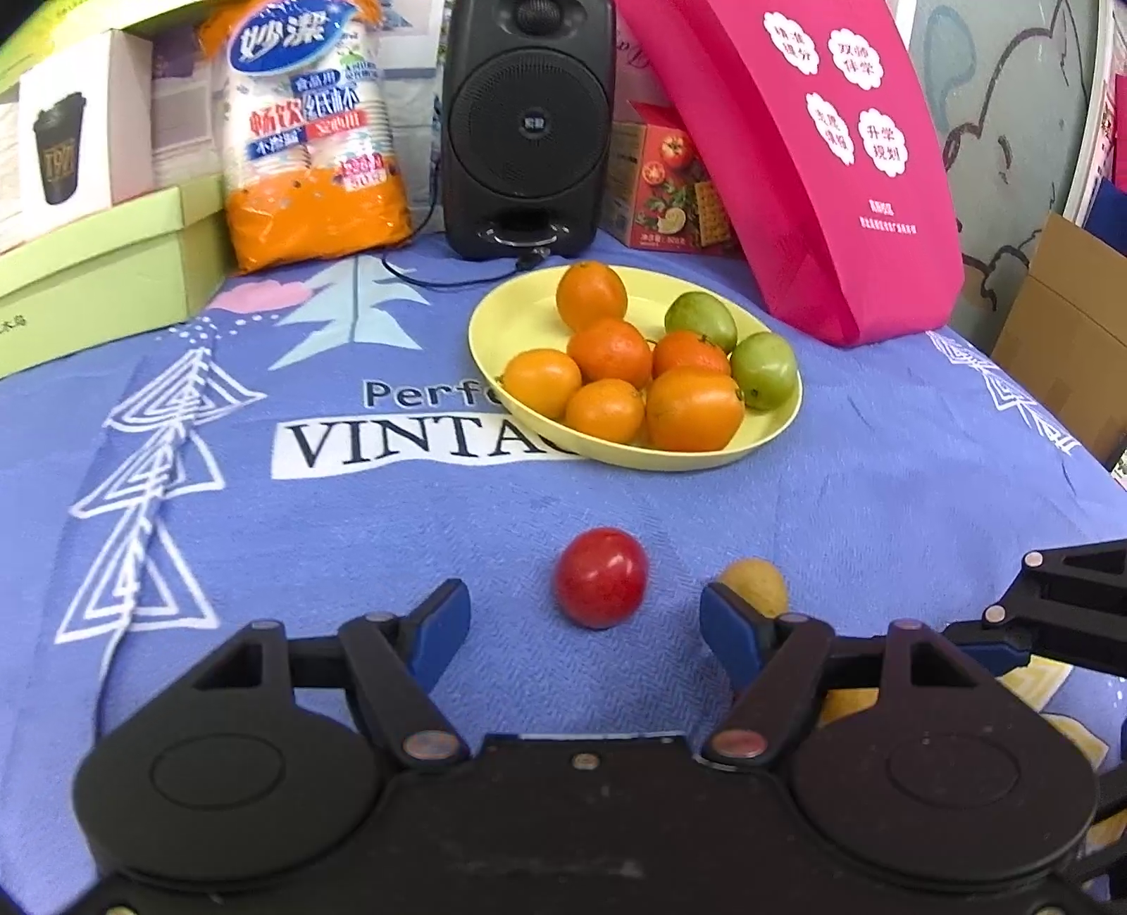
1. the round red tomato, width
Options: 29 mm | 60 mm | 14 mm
29 mm
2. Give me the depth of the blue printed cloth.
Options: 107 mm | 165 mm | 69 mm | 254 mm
165 mm
